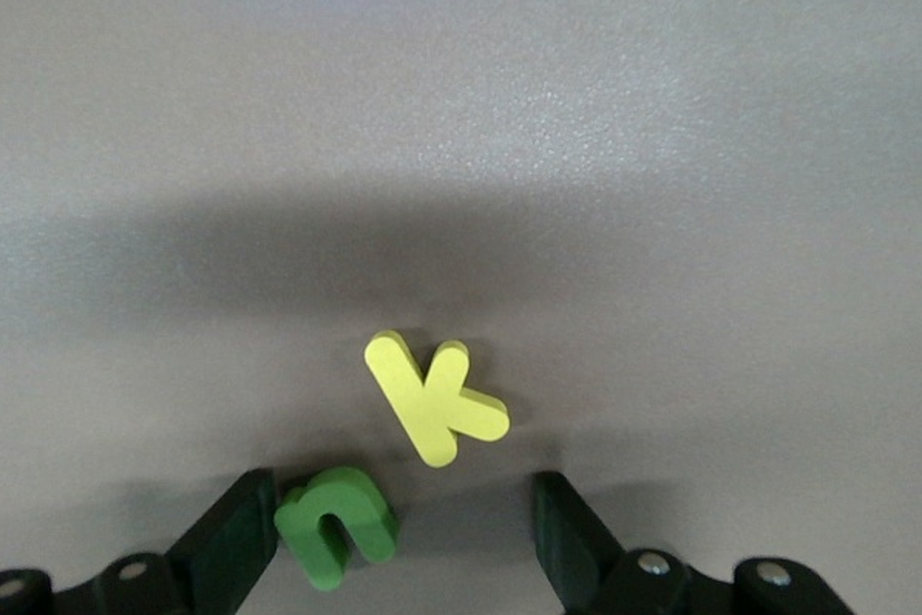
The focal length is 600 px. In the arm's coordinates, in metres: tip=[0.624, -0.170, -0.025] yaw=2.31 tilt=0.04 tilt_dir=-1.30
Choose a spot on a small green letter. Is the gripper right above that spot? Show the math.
Small green letter: at (342, 493)
Going straight down, the gripper lands at: (407, 485)
Offset right in the image: about -0.012 m
Offset up in the image: about 0.010 m
Image right, in the arm's axes = (cos(yaw), sin(yaw)) = (cos(2.31), sin(2.31)) = (-0.674, 0.739)
Image up, in the arm's axes = (-sin(yaw), cos(yaw)) = (-0.739, -0.674)
Move = offset right * image right + offset up * image up = -0.012 * (-0.674, 0.739) + 0.010 * (-0.739, -0.674) = (0.001, -0.016) m
New position = tip + move = (0.624, -0.170) + (0.001, -0.016) = (0.625, -0.186) m
Length of the move = sqrt(0.001^2 + (-0.016)^2) = 0.016 m
Lined up (within 0.02 m)? 0.016 < 0.02, so yes
